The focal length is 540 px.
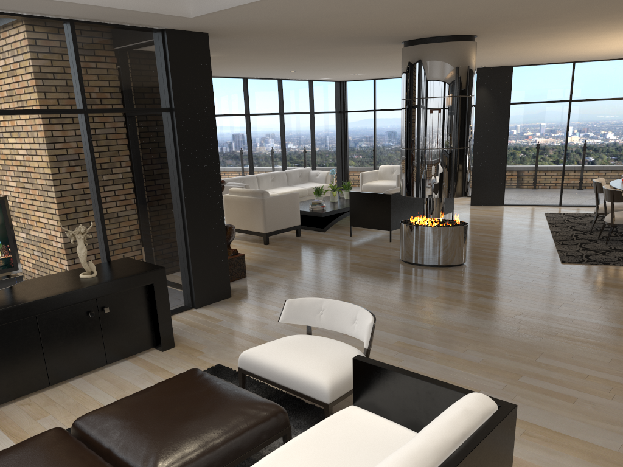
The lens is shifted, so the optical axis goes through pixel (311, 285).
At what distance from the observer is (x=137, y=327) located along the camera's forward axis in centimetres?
455

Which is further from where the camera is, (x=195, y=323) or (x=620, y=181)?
(x=620, y=181)

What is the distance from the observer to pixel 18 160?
14.1 ft

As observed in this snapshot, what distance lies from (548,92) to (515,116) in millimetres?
722

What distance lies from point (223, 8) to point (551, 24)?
3540 mm

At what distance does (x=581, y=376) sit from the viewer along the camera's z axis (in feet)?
13.0

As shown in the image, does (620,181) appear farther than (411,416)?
Yes

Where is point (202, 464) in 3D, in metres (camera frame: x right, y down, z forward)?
(-0.50, 0.82, 2.46)

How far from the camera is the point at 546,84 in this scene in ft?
34.2

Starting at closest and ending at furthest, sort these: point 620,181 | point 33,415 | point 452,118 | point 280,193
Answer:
point 33,415
point 452,118
point 620,181
point 280,193

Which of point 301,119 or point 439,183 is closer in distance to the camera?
point 439,183

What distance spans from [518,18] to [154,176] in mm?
3826

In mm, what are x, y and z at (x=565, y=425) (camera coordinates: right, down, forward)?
(1582, 879, 3345)

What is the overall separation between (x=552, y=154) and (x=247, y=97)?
244 inches

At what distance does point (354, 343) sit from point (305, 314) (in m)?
1.03

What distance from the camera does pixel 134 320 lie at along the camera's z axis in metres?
4.51

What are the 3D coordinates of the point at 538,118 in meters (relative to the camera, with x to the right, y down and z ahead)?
(4.49, -3.30, 10.63)

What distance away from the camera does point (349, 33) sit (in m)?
5.64

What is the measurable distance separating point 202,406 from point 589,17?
5.29 meters

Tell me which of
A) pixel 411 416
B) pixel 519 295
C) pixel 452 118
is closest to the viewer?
pixel 411 416

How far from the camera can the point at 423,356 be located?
4384mm

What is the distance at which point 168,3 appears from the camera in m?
4.31

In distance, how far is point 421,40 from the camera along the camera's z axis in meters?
6.25
